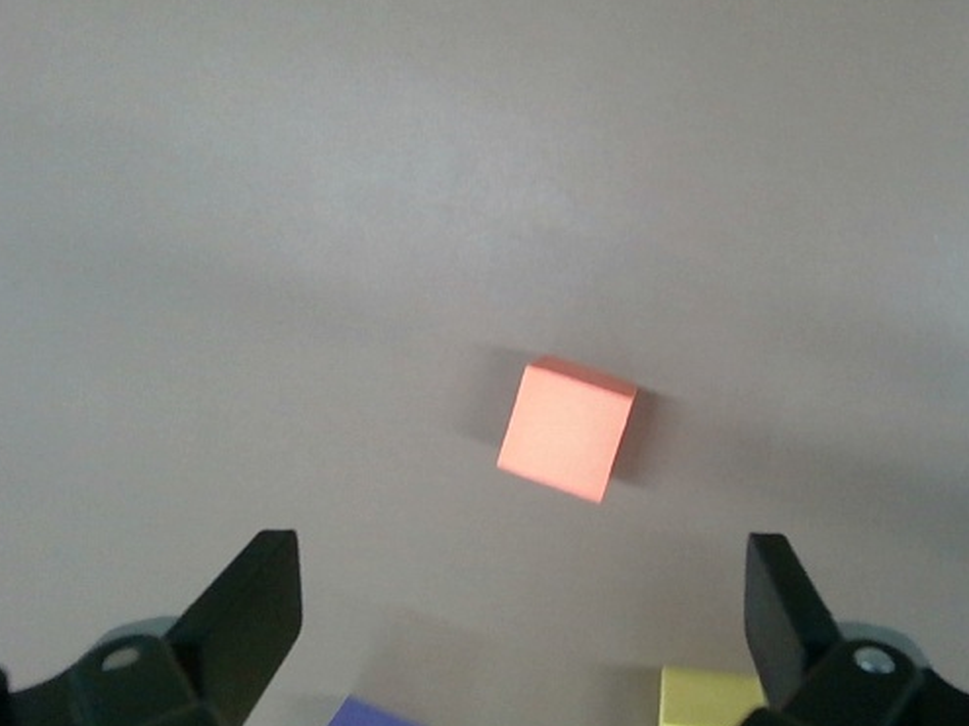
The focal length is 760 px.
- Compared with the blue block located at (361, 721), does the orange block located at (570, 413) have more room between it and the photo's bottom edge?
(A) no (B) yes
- B
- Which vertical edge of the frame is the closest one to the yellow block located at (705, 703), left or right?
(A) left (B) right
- B
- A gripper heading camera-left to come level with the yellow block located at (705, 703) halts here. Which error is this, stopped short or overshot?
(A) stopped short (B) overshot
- B
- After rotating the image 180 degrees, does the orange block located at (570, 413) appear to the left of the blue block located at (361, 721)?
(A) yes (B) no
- A
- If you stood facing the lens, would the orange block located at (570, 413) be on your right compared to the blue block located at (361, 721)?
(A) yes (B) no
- B
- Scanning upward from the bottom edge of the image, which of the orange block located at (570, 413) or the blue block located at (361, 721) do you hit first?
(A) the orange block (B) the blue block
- B
